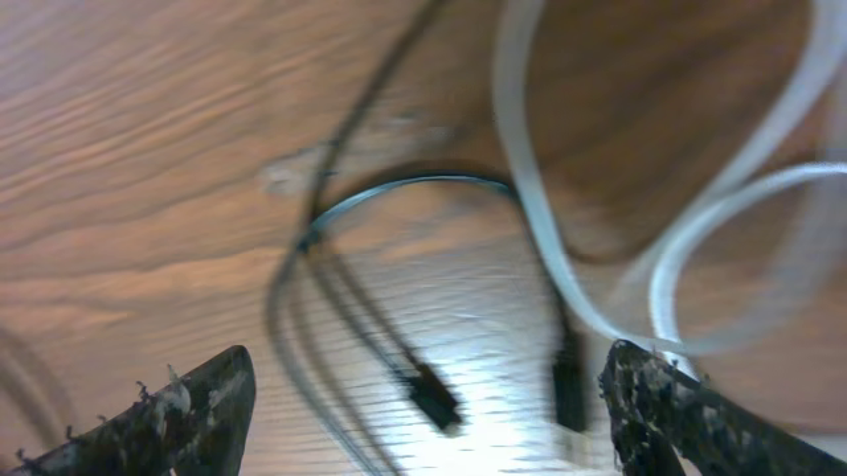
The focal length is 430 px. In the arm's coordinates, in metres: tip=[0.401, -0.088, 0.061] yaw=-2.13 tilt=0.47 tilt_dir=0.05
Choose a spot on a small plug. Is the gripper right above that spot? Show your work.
Small plug: at (430, 396)
Going straight down, the gripper lands at: (472, 321)
Offset right in the picture ≈ -0.017 m
Offset up in the picture ≈ -0.032 m
Picture right, in the arm's axes = (cos(yaw), sin(yaw)) = (cos(-2.13), sin(-2.13)) = (-0.531, -0.848)
Picture up, in the arm's axes = (-sin(yaw), cos(yaw)) = (0.848, -0.531)
Move = offset right × picture right + offset up × picture up = -0.017 × (-0.531, -0.848) + (-0.032) × (0.848, -0.531) = (-0.018, 0.031) m
New position = tip + move = (0.401, -0.088) + (-0.018, 0.031) = (0.383, -0.057) m
Distance to move = √((-0.018)² + 0.031²) = 0.036 m
Lined up (within 0.02 m)? 0.036 ≥ 0.02, so no
